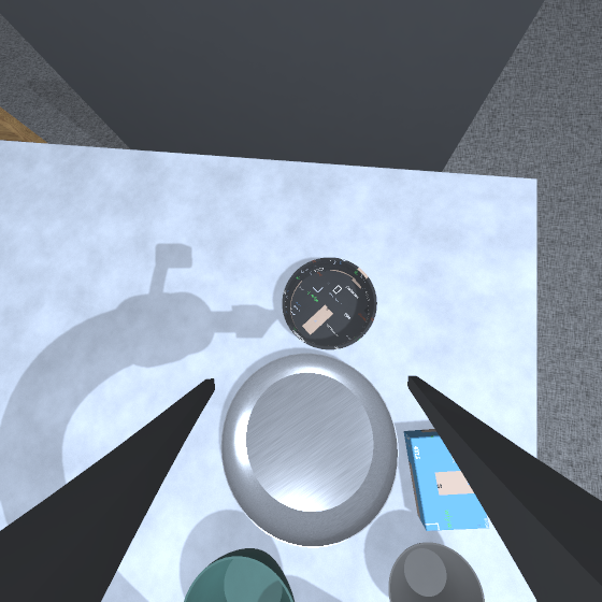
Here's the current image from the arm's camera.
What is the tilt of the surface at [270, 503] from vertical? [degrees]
66 degrees

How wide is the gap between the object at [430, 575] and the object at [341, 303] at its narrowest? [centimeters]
18.9 cm

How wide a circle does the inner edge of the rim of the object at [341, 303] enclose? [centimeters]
10.1 cm

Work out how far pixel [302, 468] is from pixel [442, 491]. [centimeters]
14.1 cm

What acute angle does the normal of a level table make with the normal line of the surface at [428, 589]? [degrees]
0 degrees

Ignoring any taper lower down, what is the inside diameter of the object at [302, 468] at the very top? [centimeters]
18.9 cm

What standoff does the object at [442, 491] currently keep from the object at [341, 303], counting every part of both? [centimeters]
10.9 cm

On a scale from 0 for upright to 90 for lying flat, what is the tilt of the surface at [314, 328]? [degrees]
90 degrees

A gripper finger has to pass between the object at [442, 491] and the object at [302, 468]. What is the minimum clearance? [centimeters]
1.1 cm

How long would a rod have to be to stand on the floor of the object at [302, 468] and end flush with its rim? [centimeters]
1.8 cm

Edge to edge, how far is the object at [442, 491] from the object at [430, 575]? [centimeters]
0.8 cm

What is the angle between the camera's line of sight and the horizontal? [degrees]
77 degrees

